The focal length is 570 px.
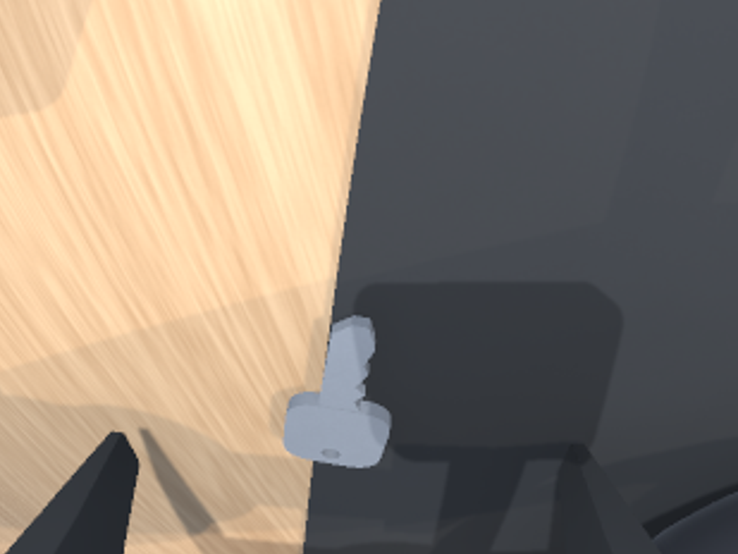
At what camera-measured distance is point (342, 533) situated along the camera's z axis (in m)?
0.152

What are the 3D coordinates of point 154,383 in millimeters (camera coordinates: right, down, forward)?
(-46, 22, 114)

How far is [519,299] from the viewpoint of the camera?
8.7 centimetres

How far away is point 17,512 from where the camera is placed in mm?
188

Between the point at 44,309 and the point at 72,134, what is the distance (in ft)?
0.143

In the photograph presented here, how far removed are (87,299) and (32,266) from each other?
13 mm

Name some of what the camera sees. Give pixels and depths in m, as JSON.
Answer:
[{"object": "key", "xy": [340, 404], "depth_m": 0.105}]

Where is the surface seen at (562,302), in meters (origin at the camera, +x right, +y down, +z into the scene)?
(0.031, 0.004, 0.087)

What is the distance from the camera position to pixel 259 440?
0.125 metres

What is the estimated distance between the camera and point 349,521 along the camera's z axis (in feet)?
0.478

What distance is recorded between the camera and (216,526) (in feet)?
0.534

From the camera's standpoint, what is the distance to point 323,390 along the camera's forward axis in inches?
4.02

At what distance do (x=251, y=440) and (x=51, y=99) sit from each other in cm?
8.5

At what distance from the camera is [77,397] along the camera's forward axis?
12.2cm

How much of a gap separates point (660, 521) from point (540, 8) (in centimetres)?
14.3
